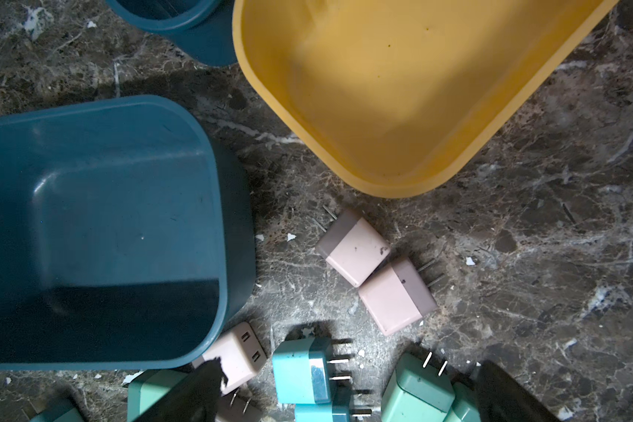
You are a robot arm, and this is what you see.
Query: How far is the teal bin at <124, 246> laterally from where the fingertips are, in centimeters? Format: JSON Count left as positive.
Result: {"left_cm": 21.0}
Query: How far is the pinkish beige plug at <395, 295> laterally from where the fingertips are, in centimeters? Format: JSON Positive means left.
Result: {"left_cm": -3.5}
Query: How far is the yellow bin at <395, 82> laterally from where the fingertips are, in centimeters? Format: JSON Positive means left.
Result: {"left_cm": -3.8}
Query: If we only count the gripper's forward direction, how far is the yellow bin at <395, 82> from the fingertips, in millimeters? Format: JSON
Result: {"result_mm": 165}
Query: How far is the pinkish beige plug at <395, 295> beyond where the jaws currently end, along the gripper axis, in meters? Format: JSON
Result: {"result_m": 0.080}
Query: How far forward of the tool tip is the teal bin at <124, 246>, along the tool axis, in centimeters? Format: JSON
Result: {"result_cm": 13.9}
